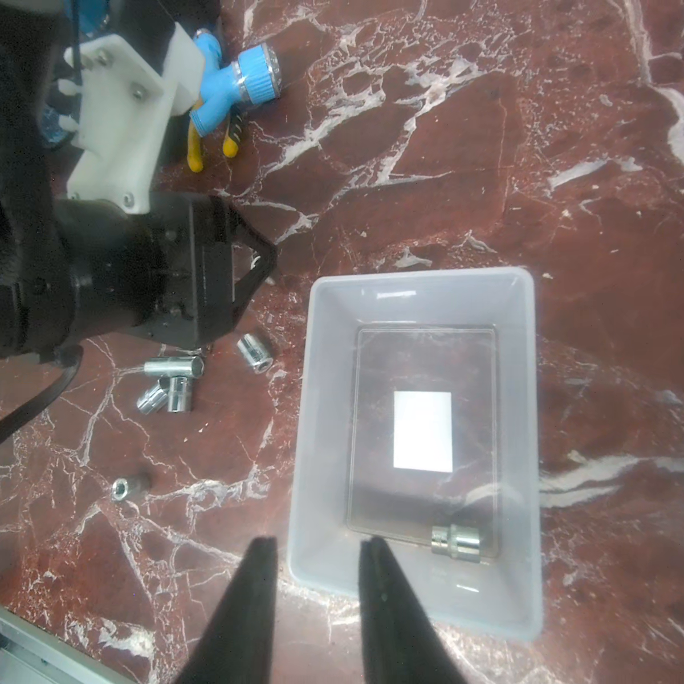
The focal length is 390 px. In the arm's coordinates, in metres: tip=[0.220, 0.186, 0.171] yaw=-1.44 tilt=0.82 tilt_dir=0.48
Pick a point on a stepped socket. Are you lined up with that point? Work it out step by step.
Stepped socket: at (457, 541)
Spot straight below the gripper: (405, 501)
Gap right in the image: about 0.029 m
Gap up in the image: about -0.017 m
Image right, in the arm's axes = (cos(yaw), sin(yaw)) = (cos(-1.44), sin(-1.44)) = (0.130, -0.991)
Image up, in the arm's axes = (-sin(yaw), cos(yaw)) = (0.991, 0.130)
Move = gap right * image right + gap up * image up = 0.029 * (0.130, -0.991) + (-0.017) * (0.991, 0.130) = (-0.013, -0.031) m
New position = tip + move = (0.220, 0.186) + (-0.013, -0.031) = (0.207, 0.155) m
Length of the move = sqrt((-0.013)^2 + (-0.031)^2) = 0.034 m
Lined up (within 0.02 m)? 0.034 >= 0.02, so no
